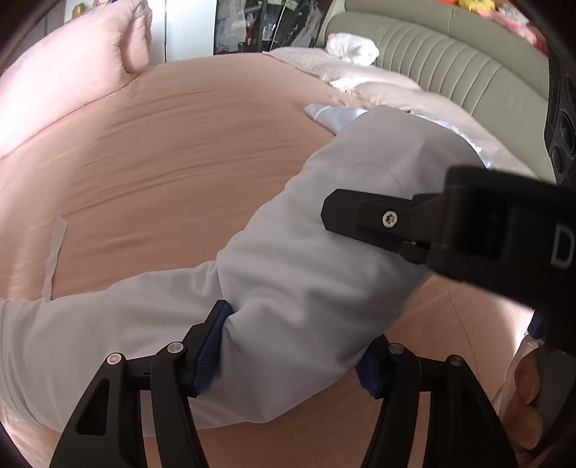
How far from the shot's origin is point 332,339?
0.079m

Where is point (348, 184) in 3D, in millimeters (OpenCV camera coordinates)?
(28, -27, 90)

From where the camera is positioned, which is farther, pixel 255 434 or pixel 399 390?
pixel 255 434

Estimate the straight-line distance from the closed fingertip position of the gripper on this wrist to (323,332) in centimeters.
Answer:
5.3

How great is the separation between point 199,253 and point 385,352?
0.156 metres

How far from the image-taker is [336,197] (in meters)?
0.084

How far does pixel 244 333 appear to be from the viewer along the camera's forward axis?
0.091 m

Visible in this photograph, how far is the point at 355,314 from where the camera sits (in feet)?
0.254

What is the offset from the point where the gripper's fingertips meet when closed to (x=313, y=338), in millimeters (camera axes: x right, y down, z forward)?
(11, 1, -50)

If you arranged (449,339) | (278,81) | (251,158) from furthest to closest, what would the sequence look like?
(278,81) → (251,158) → (449,339)

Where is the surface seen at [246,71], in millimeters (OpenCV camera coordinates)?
(-129, -583, 569)

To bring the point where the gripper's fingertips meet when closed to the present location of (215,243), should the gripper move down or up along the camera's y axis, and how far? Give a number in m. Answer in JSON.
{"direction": "up", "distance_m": 0.036}

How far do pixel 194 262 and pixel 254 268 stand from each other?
9.0 cm

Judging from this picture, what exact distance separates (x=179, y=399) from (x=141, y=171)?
0.275 meters

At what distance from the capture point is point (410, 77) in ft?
1.829

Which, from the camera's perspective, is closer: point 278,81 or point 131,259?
point 131,259

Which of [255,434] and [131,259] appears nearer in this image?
[255,434]

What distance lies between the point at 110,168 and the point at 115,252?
16.2 cm

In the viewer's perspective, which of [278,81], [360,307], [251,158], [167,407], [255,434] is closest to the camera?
[167,407]

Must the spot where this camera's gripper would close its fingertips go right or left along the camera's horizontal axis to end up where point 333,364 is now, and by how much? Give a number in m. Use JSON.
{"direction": "right", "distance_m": 0.020}

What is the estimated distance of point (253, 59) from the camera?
760 millimetres

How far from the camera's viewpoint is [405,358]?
6.7cm

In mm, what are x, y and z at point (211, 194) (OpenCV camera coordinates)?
(-76, -53, 218)

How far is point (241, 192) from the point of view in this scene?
223 millimetres

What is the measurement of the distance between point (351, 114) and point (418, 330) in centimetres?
38.1

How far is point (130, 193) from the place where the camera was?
20.8 centimetres

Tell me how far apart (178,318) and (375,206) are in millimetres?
129
